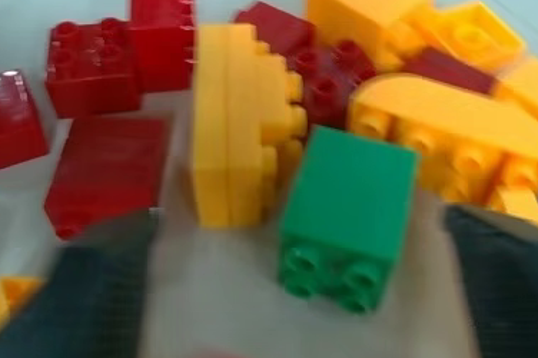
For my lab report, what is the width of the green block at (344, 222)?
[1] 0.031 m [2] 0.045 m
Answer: 1
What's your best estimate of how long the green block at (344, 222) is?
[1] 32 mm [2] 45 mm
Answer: 2
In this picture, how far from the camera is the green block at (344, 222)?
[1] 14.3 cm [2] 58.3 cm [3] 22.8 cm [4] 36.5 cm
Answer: 1
